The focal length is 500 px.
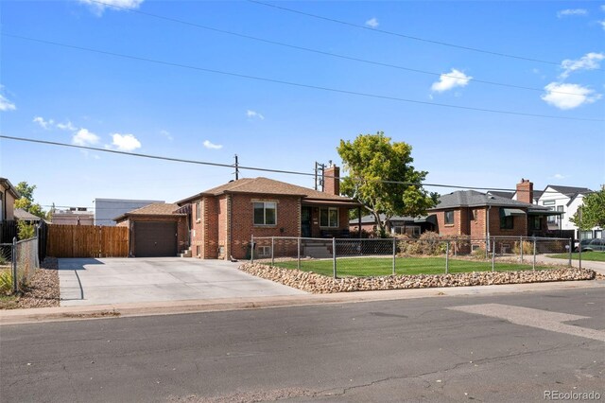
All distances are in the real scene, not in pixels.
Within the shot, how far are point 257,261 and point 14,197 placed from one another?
17785 millimetres

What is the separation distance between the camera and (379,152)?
3416 cm

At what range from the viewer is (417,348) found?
27.1ft

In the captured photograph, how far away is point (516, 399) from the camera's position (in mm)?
5723

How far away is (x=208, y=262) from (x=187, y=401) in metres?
20.4

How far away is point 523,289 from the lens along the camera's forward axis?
18.4 meters

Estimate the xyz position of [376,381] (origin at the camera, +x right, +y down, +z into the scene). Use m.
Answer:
(0.95, 2.30, 6.39)

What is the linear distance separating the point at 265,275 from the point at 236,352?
1177 centimetres

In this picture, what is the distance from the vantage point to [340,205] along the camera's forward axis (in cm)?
3256

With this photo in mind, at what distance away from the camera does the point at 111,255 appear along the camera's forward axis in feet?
99.4

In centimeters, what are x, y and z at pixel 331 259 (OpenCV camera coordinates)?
(151, 305, 2630)

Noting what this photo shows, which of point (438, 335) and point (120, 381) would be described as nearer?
point (120, 381)

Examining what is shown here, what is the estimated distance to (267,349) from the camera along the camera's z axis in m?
8.21

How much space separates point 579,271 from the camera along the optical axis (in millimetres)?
22203

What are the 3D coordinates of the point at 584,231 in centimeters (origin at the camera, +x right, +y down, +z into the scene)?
(3183, 336, 5647)

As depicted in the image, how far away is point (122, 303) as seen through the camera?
13555 mm

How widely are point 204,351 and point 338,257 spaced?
19.8m

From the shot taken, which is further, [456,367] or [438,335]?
[438,335]

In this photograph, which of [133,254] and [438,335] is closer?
[438,335]

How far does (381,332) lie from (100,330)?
5.53 metres

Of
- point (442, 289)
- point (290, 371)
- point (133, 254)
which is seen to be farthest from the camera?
point (133, 254)

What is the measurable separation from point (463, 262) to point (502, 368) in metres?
18.6

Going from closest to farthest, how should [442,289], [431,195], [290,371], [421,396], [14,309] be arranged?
[421,396]
[290,371]
[14,309]
[442,289]
[431,195]
